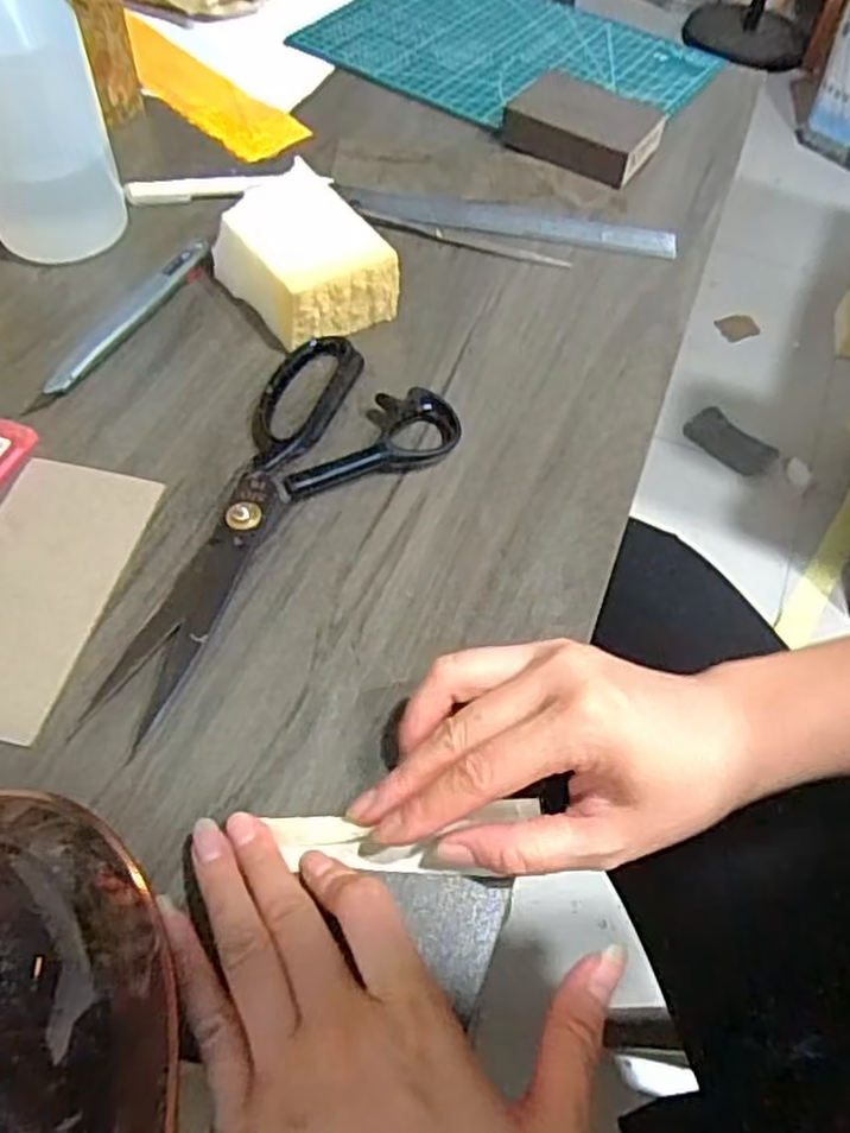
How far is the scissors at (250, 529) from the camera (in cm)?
39.7
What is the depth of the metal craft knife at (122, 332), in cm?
46.5
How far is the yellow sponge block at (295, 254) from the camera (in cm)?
48.4
